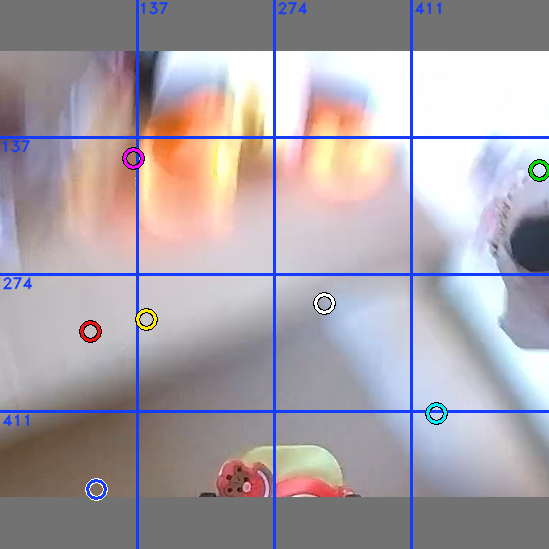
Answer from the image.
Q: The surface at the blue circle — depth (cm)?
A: 27.6
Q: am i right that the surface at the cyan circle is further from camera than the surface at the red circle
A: yes
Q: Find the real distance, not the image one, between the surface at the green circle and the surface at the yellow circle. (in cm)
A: 26.0
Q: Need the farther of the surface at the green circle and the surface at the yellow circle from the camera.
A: surface at the green circle
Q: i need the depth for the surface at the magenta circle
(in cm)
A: 26.6
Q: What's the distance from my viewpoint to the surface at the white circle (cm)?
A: 29.1
